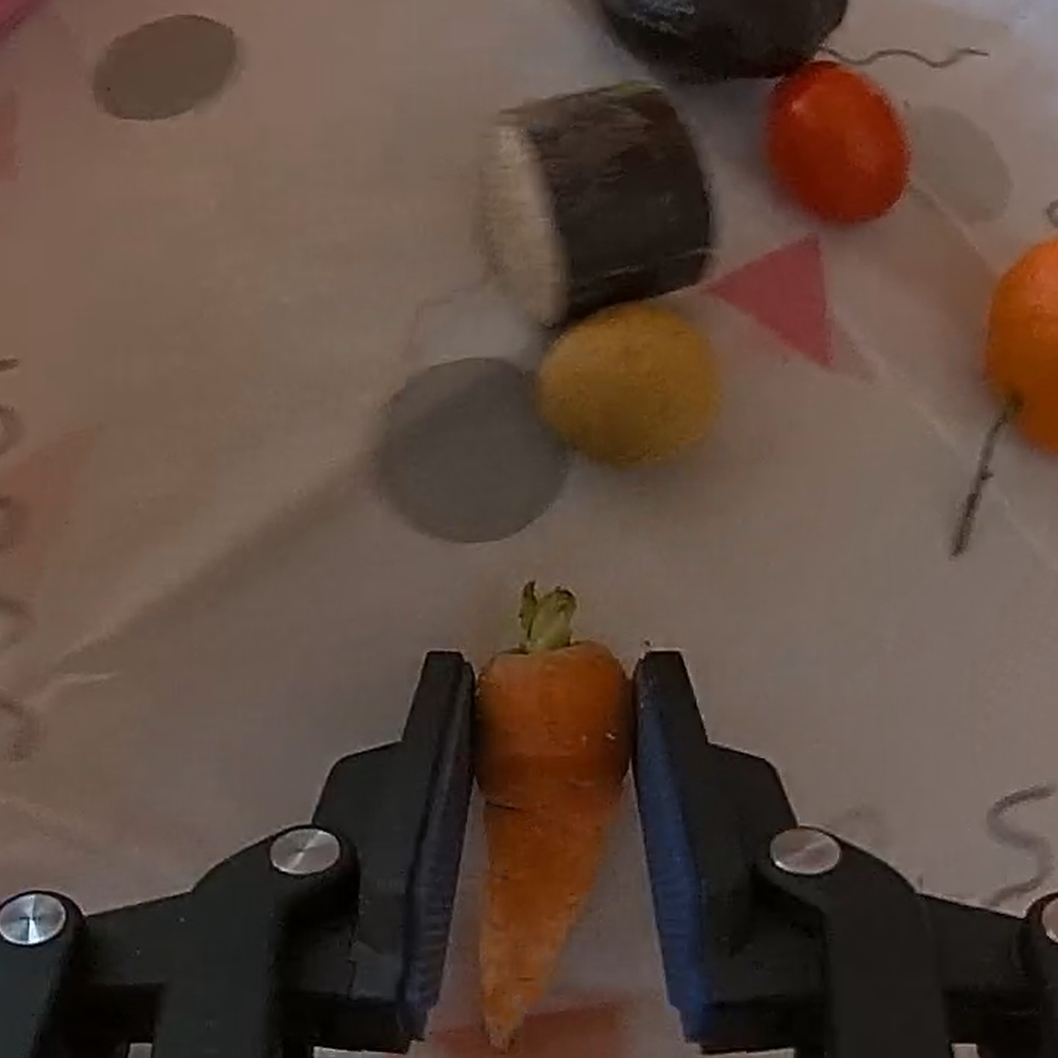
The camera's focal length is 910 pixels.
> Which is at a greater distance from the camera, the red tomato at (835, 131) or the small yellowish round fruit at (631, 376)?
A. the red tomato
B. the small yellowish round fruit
A
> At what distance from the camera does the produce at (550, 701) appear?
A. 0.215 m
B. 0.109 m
B
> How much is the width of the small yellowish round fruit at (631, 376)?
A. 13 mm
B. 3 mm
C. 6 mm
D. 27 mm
D
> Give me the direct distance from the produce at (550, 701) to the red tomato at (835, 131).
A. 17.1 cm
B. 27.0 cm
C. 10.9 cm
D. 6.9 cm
C
